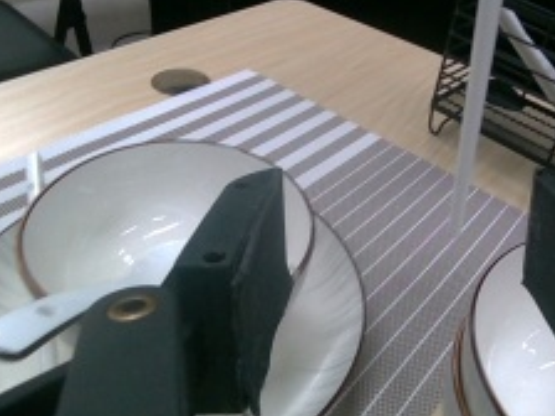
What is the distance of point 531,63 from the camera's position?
368 millimetres

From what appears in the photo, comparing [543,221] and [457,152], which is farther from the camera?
[457,152]

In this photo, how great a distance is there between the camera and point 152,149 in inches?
10.66

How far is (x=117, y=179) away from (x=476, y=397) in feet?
0.601

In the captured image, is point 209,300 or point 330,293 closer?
point 209,300

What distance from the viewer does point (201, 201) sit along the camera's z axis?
27.9 centimetres

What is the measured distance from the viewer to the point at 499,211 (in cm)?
36.6

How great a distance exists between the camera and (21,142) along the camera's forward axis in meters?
0.389

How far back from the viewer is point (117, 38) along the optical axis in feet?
5.966

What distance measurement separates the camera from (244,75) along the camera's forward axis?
48.7 cm

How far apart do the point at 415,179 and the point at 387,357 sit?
156mm

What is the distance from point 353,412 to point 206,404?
18.9 cm

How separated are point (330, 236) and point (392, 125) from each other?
0.607ft

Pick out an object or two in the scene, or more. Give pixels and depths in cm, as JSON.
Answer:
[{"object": "white spoon", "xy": [43, 318], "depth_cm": 17.7}, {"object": "saucer", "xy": [325, 325], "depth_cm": 26.7}, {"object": "small white bowl", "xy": [137, 214], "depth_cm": 27.1}]

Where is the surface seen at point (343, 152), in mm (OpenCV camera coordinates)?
(51, -43, 408)

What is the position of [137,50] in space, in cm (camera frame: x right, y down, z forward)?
(-12.6, -14.4, 50.5)

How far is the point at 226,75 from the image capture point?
48.6cm

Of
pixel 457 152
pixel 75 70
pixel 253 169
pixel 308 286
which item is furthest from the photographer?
pixel 75 70
